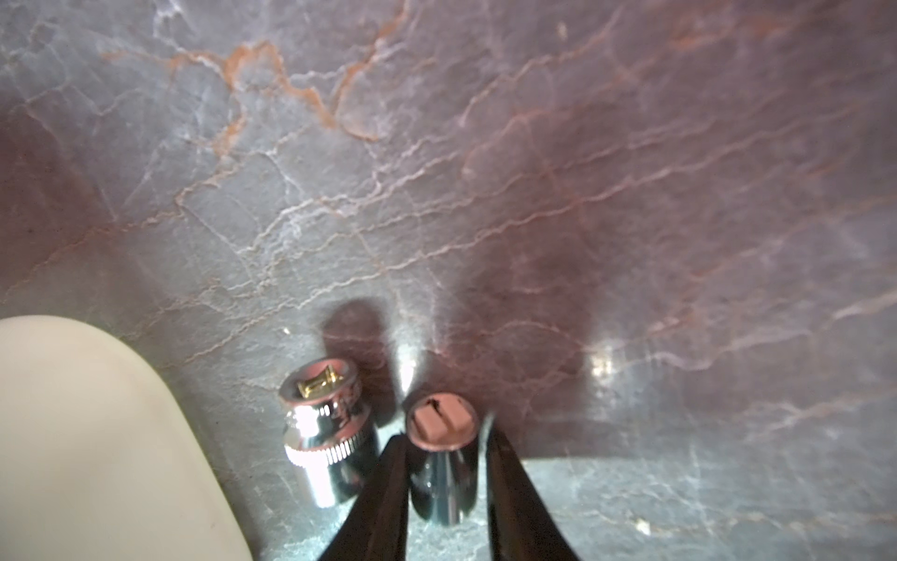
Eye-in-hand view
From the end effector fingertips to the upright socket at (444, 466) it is 18 millimeters.
